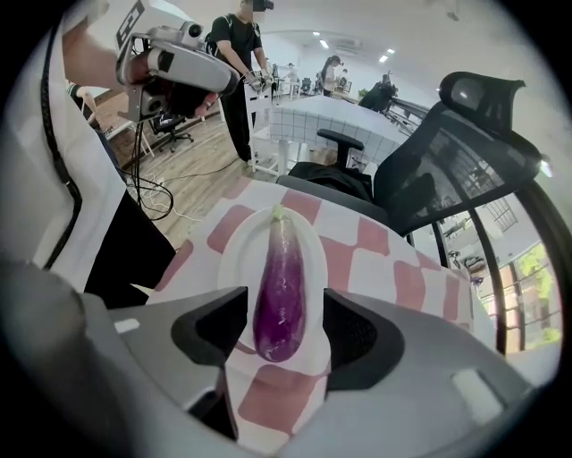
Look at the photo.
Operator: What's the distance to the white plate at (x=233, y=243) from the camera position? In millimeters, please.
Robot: 169 millimeters.
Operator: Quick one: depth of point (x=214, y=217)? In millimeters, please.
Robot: 204 millimeters or so.
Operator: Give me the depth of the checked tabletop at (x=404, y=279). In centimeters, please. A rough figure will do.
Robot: About 17 centimeters.
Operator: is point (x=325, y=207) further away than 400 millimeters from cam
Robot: no
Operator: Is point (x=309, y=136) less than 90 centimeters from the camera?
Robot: yes
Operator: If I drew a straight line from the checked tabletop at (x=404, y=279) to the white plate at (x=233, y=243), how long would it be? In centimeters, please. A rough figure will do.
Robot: Roughly 27 centimeters.
